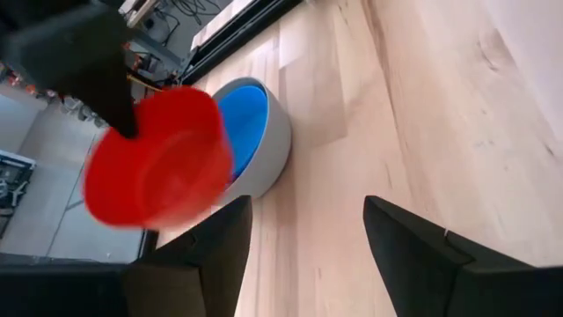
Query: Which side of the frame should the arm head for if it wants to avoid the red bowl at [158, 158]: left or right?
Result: Right
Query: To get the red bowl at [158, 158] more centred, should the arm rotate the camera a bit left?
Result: Yes
